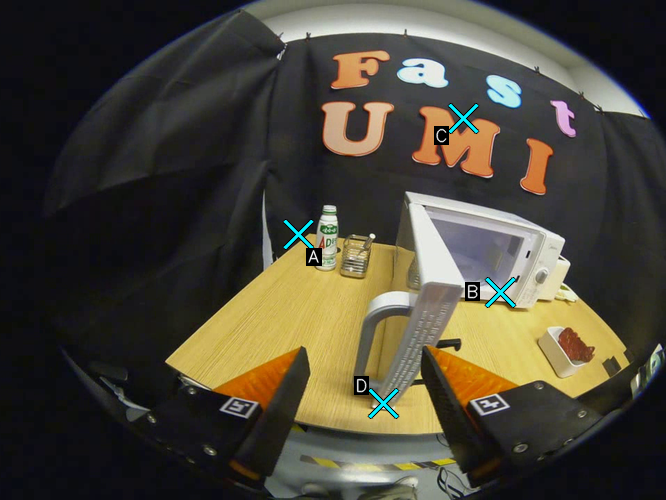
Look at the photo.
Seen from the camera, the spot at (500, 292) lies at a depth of 17.9 inches.
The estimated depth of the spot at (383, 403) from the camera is 8.3 inches.
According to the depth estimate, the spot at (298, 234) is 39.7 inches from the camera.
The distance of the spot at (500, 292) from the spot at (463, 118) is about 29.4 inches.
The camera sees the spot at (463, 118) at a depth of 24.7 inches.
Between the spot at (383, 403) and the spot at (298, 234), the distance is 34.5 inches.
